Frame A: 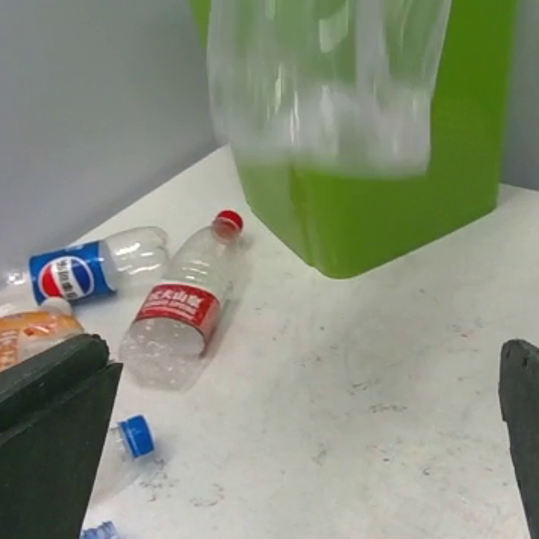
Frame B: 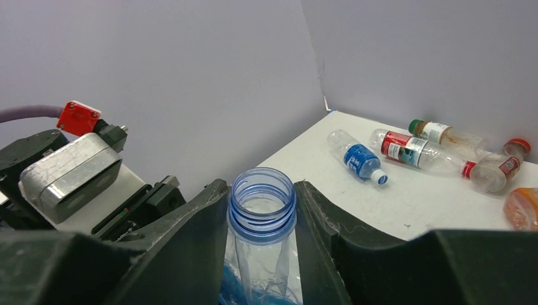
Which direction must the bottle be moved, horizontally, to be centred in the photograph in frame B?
left
